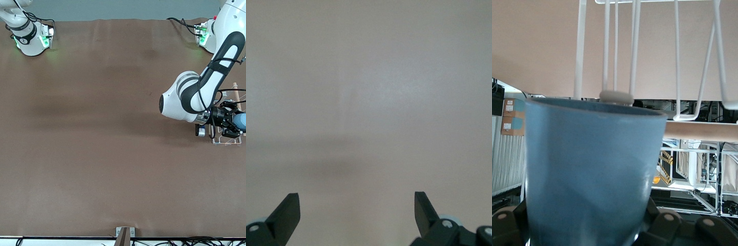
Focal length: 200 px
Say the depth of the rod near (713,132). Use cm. The depth is 15.3 cm.
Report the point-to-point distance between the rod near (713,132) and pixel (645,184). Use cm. 7.8 cm
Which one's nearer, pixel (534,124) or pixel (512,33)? Pixel (534,124) is in front.
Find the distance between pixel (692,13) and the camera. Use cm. 28.0 cm from the camera.
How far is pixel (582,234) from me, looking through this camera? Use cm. 9.8 cm.
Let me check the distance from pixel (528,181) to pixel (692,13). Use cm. Looks like 29.6 cm.
